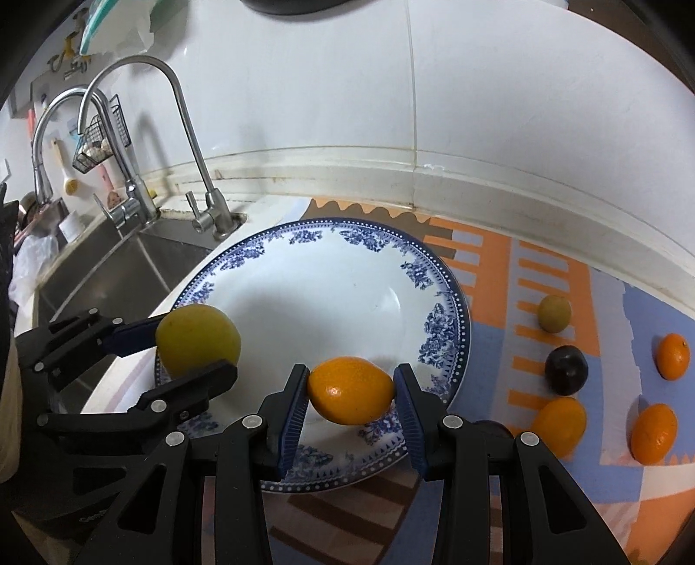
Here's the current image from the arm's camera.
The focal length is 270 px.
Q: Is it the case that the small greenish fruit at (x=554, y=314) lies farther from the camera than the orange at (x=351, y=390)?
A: Yes
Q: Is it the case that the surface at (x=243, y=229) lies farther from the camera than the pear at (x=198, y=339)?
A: Yes
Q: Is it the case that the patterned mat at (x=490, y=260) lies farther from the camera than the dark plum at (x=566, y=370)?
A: Yes
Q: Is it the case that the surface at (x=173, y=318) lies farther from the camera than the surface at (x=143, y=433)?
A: Yes
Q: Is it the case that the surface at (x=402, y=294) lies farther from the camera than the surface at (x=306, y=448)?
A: Yes
